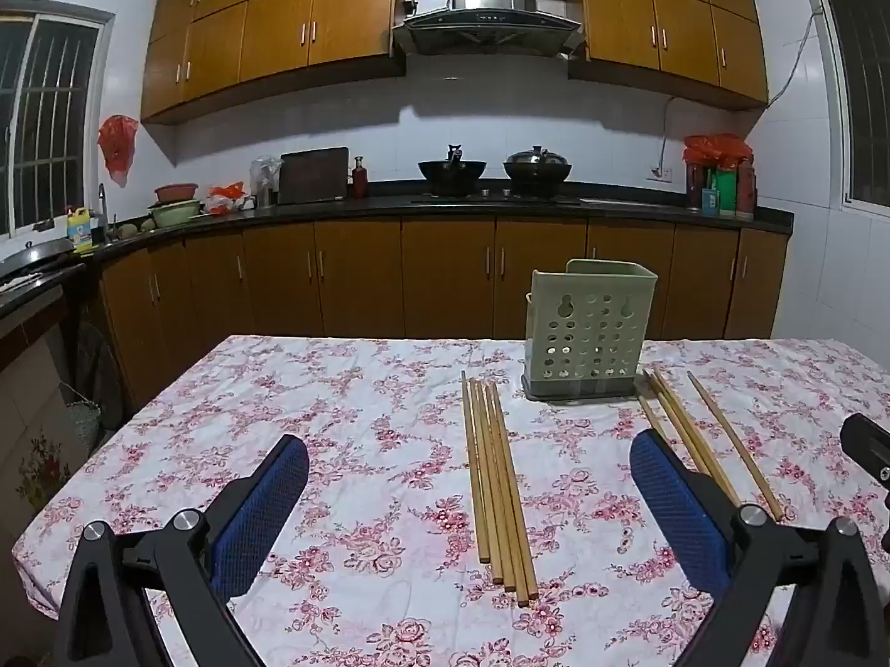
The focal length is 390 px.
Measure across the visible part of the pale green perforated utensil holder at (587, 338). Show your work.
Physical size ≈ 15.6 cm
Opposite edges: (584, 397), (594, 259)
Size in the image = √((594 - 584)² + (397 - 259)²) = 138 px
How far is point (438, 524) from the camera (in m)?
0.25
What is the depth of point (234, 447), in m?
0.31
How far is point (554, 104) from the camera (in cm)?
182.9
